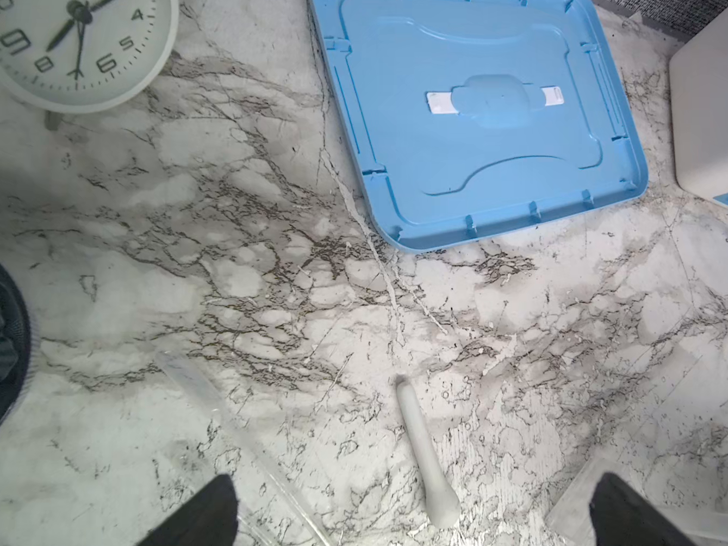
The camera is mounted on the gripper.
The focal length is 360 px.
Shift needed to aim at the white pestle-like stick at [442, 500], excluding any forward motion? 0.02 metres right and 0.15 metres down
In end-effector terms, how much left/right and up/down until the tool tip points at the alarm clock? 0.18 metres left and 0.12 metres up
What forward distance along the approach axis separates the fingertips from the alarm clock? Around 0.16 metres
